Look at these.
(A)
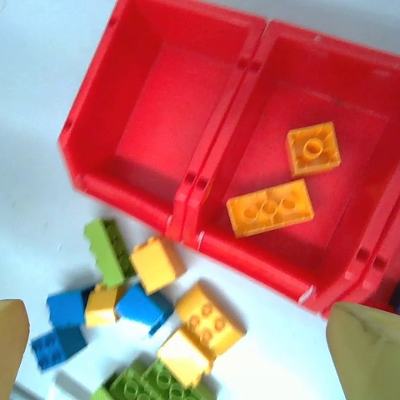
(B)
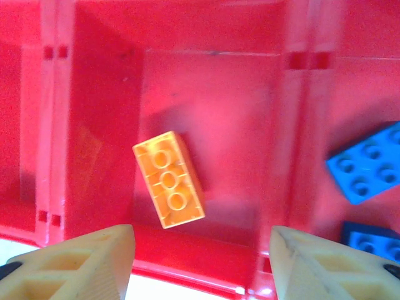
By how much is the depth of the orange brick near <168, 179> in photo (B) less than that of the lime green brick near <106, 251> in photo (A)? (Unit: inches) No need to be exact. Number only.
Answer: 5
